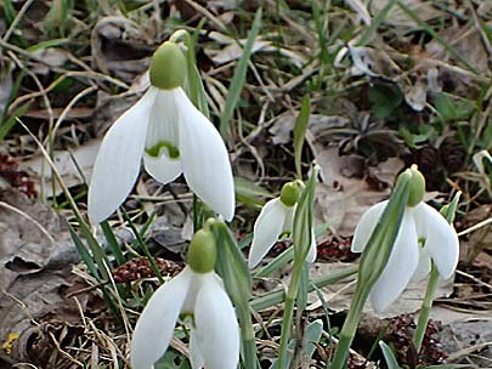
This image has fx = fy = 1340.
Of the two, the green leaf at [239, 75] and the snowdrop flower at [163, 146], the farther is the green leaf.
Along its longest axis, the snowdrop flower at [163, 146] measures 0.04 m.
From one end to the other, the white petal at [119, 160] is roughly 0.03 m.
